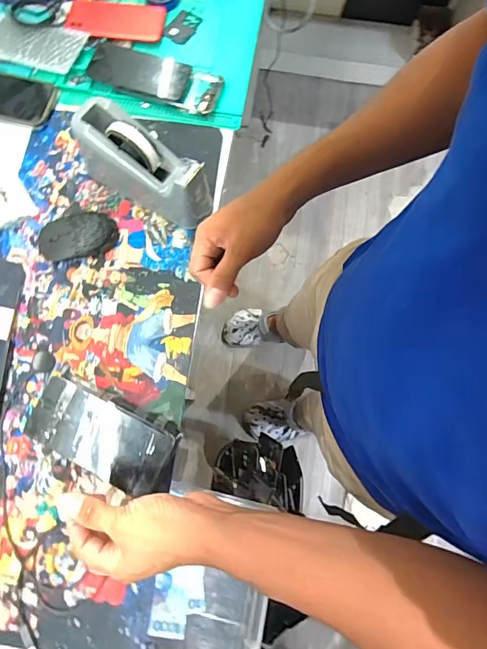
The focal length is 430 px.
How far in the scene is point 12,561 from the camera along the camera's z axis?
1.664 feet

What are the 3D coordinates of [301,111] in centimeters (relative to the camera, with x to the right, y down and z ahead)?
(21.9, -82.0, 156.5)

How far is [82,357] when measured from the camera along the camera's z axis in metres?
0.553

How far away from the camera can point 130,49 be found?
24.99 inches

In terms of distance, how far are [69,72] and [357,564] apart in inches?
29.01

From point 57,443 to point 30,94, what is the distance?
76.5cm

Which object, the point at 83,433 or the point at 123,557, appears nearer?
the point at 123,557

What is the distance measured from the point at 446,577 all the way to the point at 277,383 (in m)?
0.974

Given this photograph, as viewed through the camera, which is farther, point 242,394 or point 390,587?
point 242,394

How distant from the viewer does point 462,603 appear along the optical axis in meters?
0.322

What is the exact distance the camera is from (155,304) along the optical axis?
22.53 inches

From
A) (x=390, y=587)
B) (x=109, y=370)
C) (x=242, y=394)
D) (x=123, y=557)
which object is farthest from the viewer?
(x=242, y=394)

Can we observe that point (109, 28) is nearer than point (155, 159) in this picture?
No

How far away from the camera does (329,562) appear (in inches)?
13.88

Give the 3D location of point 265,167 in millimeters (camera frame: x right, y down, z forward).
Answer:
(77, -573, 1495)

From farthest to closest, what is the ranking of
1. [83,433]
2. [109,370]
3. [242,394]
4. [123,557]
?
[242,394] > [109,370] > [83,433] > [123,557]

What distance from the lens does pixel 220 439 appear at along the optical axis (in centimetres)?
129.9

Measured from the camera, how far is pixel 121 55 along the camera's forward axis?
631 mm

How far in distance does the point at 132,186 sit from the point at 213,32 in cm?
33.3

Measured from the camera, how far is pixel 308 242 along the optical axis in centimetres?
145.8

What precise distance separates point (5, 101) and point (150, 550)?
910mm

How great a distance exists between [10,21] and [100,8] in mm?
150

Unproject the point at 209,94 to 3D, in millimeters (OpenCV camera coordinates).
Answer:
(-54, -365, 630)
